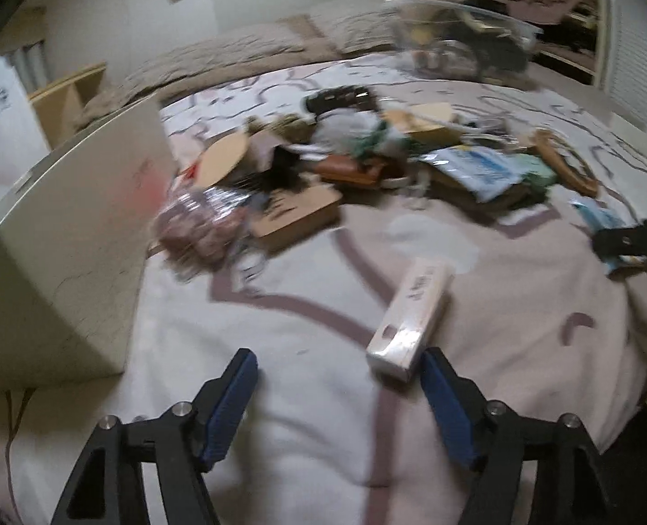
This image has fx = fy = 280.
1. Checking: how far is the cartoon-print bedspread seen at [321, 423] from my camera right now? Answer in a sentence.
The camera is 0.102 meters from the cartoon-print bedspread seen at [321, 423].
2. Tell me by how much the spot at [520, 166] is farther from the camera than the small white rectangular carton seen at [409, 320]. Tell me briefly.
About 0.075 meters further away.
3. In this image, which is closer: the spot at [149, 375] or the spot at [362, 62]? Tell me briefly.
Should be the spot at [149, 375].
